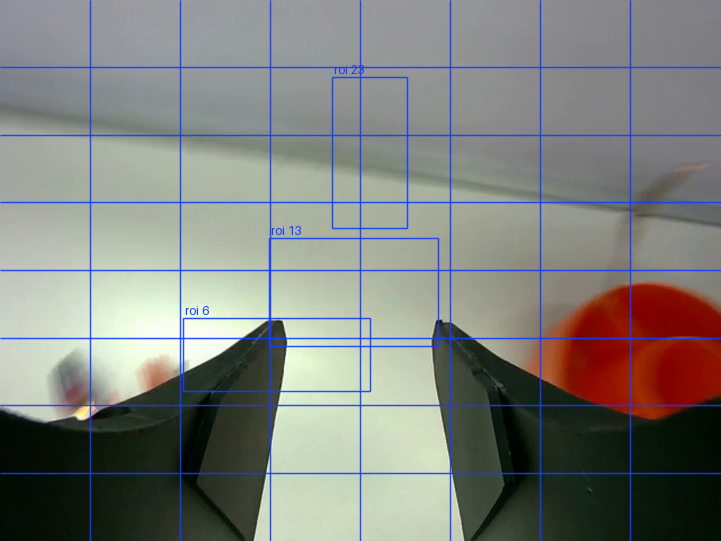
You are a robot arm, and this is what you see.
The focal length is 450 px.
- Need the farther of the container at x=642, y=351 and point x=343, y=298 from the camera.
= point x=343, y=298
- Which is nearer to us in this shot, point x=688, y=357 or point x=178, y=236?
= point x=688, y=357
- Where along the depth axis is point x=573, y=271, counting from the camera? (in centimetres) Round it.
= 39
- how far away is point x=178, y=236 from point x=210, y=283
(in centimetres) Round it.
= 6
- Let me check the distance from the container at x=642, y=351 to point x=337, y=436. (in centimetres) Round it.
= 23
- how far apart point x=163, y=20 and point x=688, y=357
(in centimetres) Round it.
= 50
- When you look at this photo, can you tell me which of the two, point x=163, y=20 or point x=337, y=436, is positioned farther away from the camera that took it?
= point x=163, y=20
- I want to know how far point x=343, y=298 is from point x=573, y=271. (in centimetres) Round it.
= 21
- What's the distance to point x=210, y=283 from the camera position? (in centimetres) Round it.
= 39
